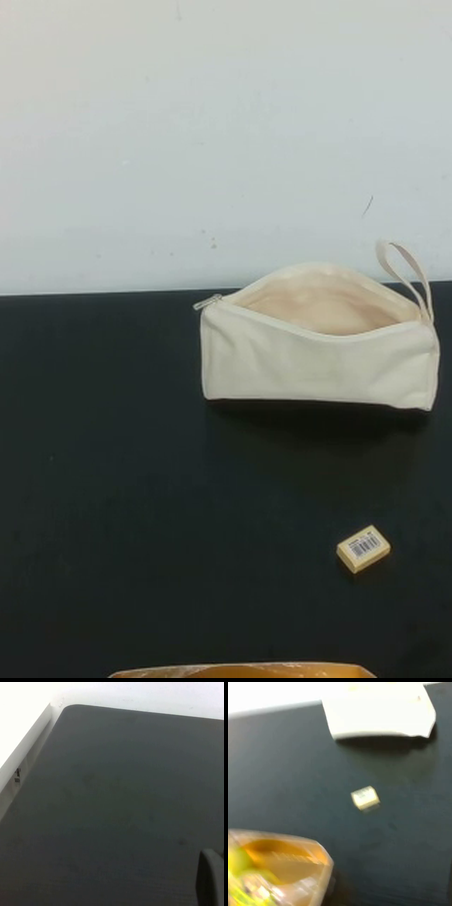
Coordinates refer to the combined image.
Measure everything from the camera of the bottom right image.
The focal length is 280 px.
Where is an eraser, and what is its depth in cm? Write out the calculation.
Location: (364, 798)
Opposite edges: (353, 802), (376, 793)
Span in pixels = √((376 − 353)² + (802 − 793)²) = 25 px
Actual span ≈ 3.8 cm
Depth = focal length × actual span / span in pixels = 280 × 3.8 / 25 = 42.6 cm
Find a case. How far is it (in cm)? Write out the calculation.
Location: (379, 712)
Opposite edges: (324, 711), (434, 710)
Span in pixels = √((434 − 324)² + (711 − 710)²) = 110 px
Actual span ≈ 21.2 cm
Depth = focal length × actual span / span in pixels = 280 × 21.2 / 110 = 54.0 cm
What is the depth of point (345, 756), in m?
0.503
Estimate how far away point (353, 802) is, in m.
0.437
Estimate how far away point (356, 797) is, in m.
0.443
